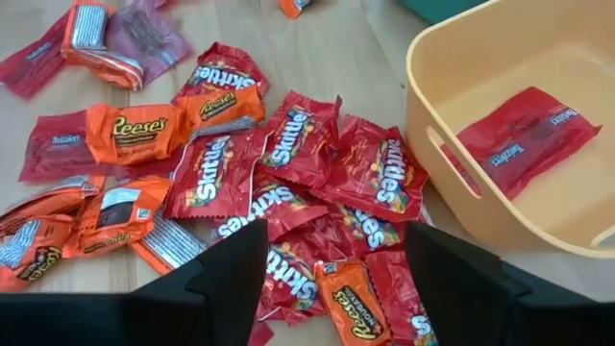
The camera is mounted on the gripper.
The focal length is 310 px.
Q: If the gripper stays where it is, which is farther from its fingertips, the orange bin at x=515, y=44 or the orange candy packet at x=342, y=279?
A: the orange bin
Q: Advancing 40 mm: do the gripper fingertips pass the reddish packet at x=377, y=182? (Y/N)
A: N
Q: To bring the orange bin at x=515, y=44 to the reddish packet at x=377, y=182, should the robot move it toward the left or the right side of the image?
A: left
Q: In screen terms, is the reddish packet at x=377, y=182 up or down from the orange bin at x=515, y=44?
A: down
